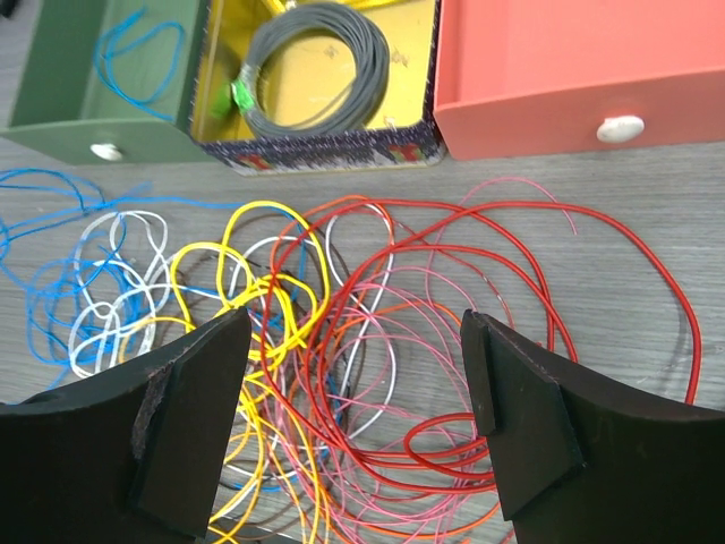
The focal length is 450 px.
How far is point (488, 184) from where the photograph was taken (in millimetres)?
280

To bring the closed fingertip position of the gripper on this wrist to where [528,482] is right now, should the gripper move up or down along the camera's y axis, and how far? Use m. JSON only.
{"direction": "down", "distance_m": 0.028}

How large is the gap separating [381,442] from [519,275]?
131 millimetres

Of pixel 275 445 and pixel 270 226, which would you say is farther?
pixel 270 226

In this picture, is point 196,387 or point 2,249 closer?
point 196,387

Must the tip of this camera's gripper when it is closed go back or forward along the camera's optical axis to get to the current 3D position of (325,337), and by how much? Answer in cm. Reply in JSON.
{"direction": "forward", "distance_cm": 12.8}

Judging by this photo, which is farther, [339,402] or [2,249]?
[2,249]

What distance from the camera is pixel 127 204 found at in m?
0.385

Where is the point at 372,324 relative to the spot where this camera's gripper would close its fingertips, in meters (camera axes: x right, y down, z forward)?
(0.008, 0.016, 0.138)

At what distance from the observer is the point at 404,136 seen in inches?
10.14

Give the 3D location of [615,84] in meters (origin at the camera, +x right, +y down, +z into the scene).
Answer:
(0.113, -0.084, 0.198)

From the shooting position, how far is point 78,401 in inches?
2.76

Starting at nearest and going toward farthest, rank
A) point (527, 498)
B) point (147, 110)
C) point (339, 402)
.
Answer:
point (527, 498) < point (339, 402) < point (147, 110)

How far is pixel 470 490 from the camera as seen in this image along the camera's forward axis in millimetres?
240

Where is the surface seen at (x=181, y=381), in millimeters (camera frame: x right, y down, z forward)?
(-40, 24, 96)

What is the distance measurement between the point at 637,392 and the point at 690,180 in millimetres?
218

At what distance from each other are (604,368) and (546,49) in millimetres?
199

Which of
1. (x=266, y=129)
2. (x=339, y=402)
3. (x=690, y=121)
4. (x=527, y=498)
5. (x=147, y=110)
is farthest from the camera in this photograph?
(x=147, y=110)

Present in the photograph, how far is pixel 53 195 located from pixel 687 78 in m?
0.496

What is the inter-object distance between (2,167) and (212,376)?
50.1cm

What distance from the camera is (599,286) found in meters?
0.247

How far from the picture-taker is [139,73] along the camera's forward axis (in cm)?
41.0

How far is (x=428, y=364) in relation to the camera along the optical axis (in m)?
0.271

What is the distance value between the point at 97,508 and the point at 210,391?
0.045 meters

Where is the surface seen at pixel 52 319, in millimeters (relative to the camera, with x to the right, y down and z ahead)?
(-277, 42, 390)

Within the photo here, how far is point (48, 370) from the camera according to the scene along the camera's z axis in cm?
38.3

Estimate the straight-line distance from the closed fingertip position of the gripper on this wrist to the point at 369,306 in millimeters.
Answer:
140
